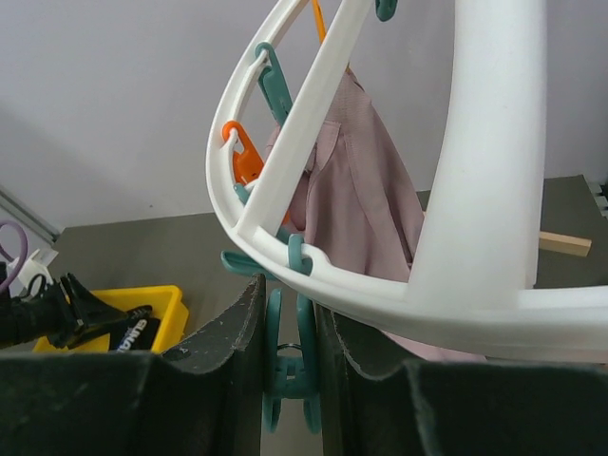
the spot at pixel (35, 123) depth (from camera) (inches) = 26.4
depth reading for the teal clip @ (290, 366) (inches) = 4.5
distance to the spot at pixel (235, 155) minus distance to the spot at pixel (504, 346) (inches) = 3.8
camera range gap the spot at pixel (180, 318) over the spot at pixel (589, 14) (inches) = 7.2
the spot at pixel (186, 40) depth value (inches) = 20.1
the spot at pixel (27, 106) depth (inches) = 25.3
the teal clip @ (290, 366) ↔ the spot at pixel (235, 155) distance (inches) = 4.4
